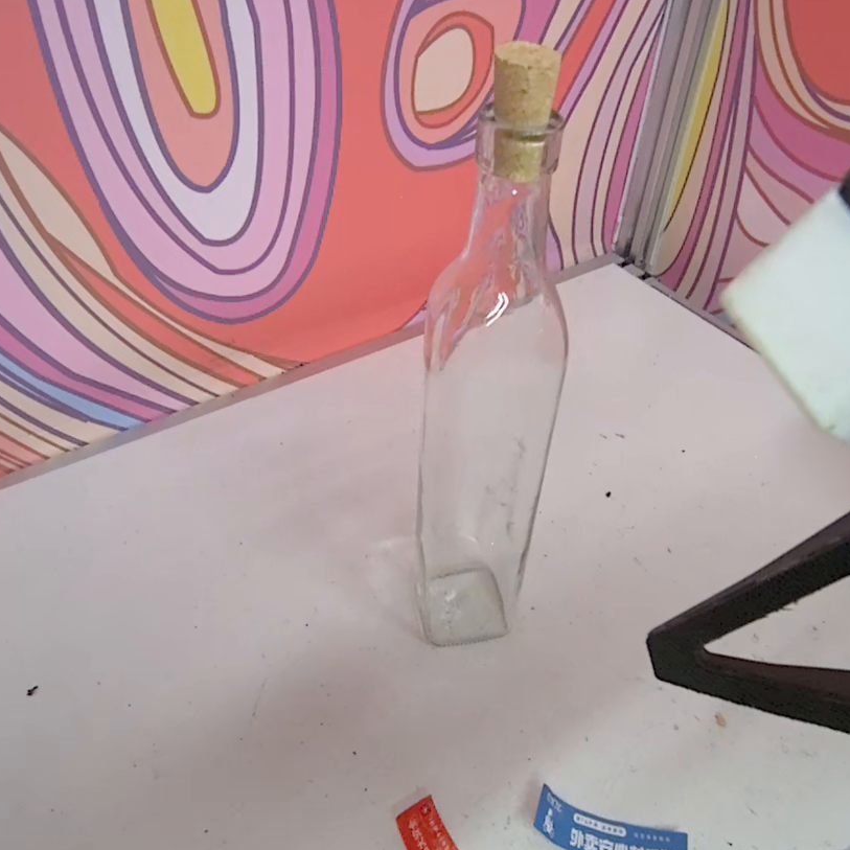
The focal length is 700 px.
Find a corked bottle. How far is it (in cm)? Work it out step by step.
Pixel: (489, 419)
Opposite edges: (485, 640), (508, 43)
Apparent size = √((508 − 485)² + (640 − 43)²) = 597 px
True size ≈ 27.9 cm
Distance from the camera = focal length × true size ÷ apparent size = 700 × 27.9 ÷ 597 = 32.7 cm
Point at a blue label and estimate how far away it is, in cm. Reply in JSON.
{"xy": [610, 842], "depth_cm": 33.8}
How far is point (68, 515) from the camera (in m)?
0.450
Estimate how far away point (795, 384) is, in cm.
11.2
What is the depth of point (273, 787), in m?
0.345
